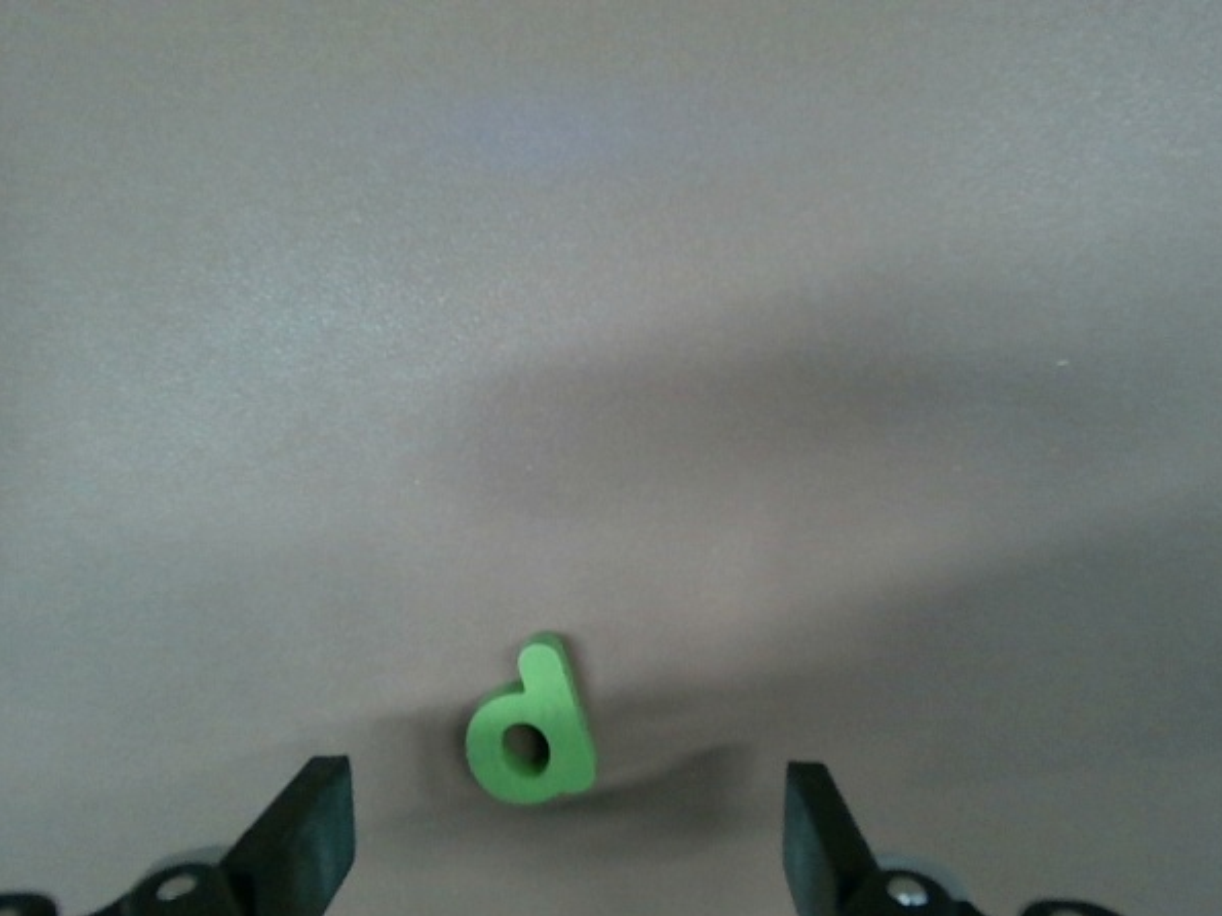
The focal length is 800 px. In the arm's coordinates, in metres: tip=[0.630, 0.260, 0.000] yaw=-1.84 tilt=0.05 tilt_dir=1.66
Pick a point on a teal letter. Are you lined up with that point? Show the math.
Teal letter: at (543, 703)
Going straight down, the gripper lands at: (575, 785)
Error right in the image ≈ -0.005 m
Error up in the image ≈ 0.019 m
Image right, in the arm's axes = (cos(yaw), sin(yaw)) = (cos(-1.84), sin(-1.84)) = (-0.266, -0.964)
Image up, in the arm's axes = (-sin(yaw), cos(yaw)) = (0.964, -0.266)
Move = error right * image right + error up * image up = -0.005 * (-0.266, -0.964) + 0.019 * (0.964, -0.266) = (0.020, 0.000) m
Goal = tip + move = (0.630, 0.260) + (0.020, 0.000) = (0.650, 0.260) m
Distance to move = sqrt(0.020^2 + 0.000^2) = 0.02000 m
Lined up (within 0.02 m)? 0.02000 >= 0.02, so no
